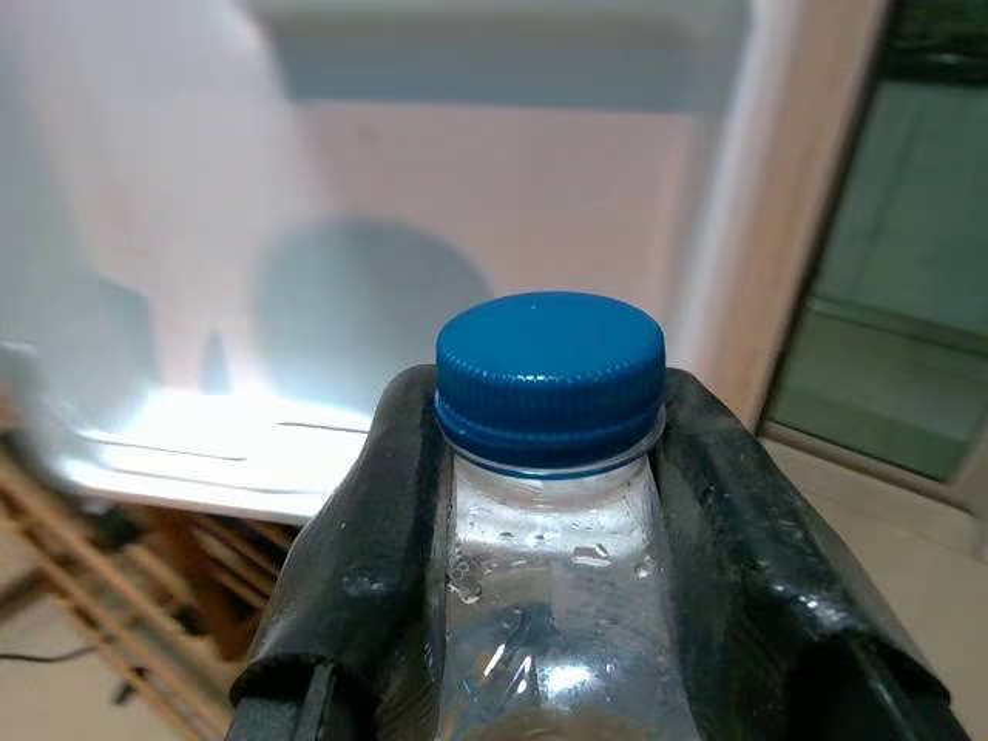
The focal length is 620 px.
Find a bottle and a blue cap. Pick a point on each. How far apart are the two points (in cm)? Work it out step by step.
Bottle: at (558, 652), depth ≈ 7.7 cm
Blue cap: at (550, 378), depth ≈ 6.7 cm
Difference in the image plane ≈ 3.4 cm
Depth difference = 7.7 − 6.7 = 1.0 cm
Distance = √(difference in the image plane² + depth difference²) = √(3.4² + 1.0²) = 3.5 cm
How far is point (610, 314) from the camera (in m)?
0.083
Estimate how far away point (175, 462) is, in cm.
29.6
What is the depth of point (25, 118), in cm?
25.3
